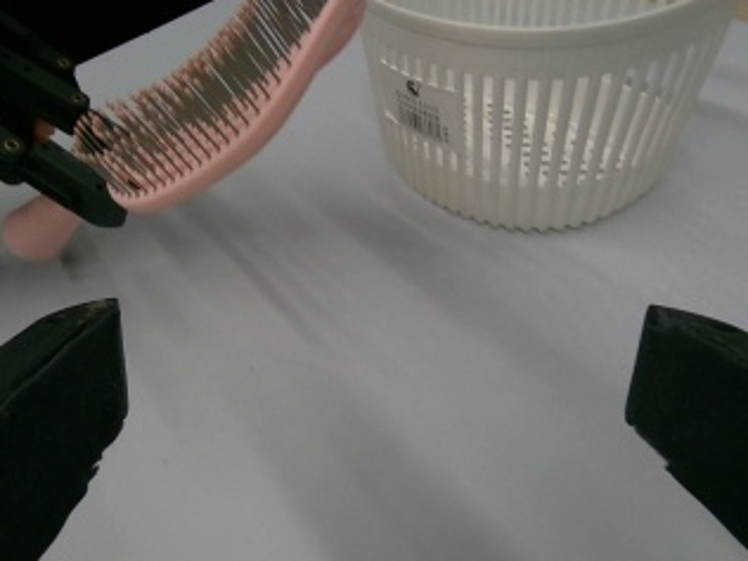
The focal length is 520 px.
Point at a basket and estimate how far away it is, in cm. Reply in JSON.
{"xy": [545, 105], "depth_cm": 18.8}
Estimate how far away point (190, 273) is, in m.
0.28
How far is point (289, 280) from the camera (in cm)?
25.7
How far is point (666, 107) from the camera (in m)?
0.20
